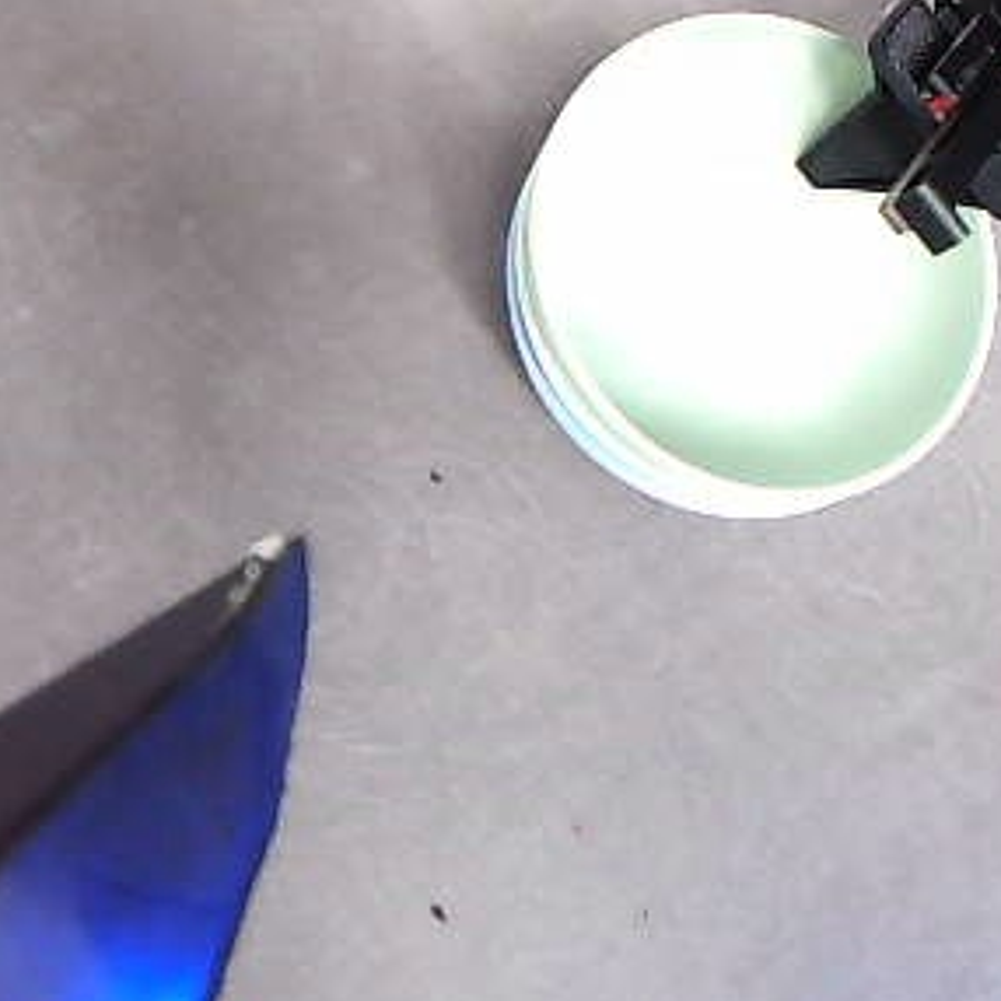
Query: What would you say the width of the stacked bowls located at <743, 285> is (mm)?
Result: 110 millimetres
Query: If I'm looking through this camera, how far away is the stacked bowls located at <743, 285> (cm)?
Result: 46.0 centimetres
